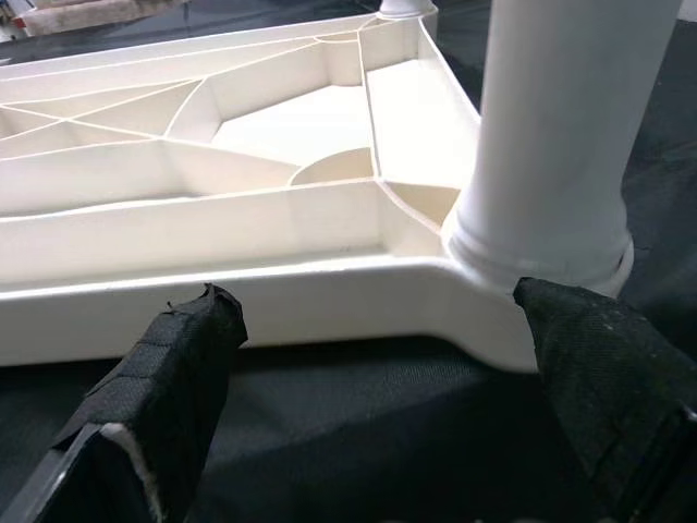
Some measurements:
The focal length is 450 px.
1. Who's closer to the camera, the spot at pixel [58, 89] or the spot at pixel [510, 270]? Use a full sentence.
Out of the spot at pixel [58, 89] and the spot at pixel [510, 270], closest to the camera is the spot at pixel [510, 270].
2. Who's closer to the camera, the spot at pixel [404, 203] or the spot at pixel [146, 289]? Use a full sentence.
Out of the spot at pixel [404, 203] and the spot at pixel [146, 289], closest to the camera is the spot at pixel [146, 289].
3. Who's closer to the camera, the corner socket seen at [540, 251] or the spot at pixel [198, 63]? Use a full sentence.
Out of the corner socket seen at [540, 251] and the spot at pixel [198, 63], closest to the camera is the corner socket seen at [540, 251].
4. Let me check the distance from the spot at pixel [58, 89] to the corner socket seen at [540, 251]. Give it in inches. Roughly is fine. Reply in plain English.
Straight-line distance, the spot at pixel [58, 89] to the corner socket seen at [540, 251]: 16 in.
